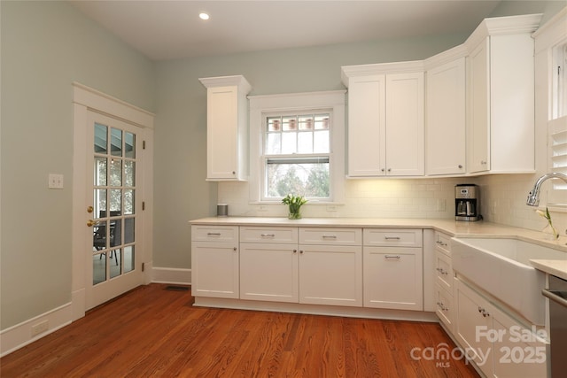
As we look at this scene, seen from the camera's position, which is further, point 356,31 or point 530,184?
point 356,31

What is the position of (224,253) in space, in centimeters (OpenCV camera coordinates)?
(-61, 67, 295)

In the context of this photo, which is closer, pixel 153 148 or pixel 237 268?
pixel 237 268

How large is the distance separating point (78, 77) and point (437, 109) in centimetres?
351

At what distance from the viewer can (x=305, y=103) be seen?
3.42 m

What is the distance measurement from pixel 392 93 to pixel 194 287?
2891 millimetres

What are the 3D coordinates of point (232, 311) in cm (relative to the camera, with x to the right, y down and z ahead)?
(-52, 126, 292)

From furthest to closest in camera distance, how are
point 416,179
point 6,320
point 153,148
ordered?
point 153,148 → point 416,179 → point 6,320

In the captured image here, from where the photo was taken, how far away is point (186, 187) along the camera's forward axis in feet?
12.3

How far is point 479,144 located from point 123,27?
12.2 ft

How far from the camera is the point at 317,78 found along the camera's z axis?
11.2ft

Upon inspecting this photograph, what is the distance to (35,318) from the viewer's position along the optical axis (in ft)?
7.59

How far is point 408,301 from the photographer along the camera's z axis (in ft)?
8.54

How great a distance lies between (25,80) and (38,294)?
1744mm

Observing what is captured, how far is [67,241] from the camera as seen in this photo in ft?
8.63

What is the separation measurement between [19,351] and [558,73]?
444 centimetres

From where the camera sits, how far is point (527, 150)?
2.17m

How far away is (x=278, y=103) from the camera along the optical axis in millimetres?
3477

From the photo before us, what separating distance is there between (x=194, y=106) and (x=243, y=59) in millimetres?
875

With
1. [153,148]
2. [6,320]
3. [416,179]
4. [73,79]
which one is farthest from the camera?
[153,148]

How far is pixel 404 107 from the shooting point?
9.54 ft

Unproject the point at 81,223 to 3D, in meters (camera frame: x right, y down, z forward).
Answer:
(-1.98, 0.34, 2.77)

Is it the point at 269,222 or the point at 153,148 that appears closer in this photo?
the point at 269,222
